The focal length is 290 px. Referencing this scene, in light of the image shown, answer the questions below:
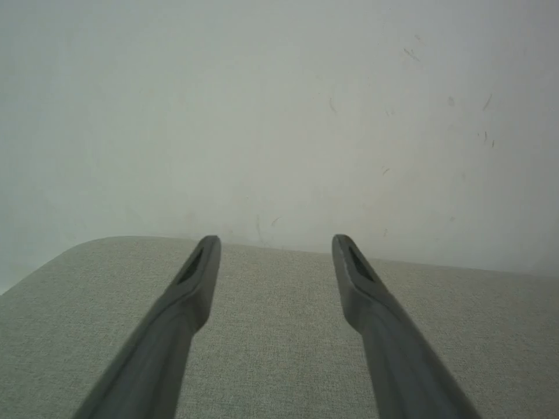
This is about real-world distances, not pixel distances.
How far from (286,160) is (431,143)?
10.46 inches

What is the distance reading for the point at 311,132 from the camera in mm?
523

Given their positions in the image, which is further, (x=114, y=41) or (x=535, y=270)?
(x=535, y=270)

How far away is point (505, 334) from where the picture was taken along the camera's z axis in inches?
11.97

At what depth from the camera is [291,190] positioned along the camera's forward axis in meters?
0.572

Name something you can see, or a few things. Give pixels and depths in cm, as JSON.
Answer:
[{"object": "pale wall", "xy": [288, 117], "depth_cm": 51.7}]

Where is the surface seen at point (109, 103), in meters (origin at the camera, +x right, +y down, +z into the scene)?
(-0.318, -0.198, 0.536)

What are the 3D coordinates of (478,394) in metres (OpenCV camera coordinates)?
(0.168, 0.157, 0.234)

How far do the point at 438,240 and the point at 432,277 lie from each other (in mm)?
200

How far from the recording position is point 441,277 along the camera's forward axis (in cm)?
41.9

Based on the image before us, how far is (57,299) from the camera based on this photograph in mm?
333

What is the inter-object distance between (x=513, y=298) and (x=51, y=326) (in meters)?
0.556

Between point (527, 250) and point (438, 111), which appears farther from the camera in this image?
point (527, 250)

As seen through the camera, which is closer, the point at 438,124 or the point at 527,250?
the point at 438,124

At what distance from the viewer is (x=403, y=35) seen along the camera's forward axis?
44.8cm

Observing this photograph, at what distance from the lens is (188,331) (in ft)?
0.266

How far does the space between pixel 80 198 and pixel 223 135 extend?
354mm

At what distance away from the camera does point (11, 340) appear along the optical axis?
276 millimetres
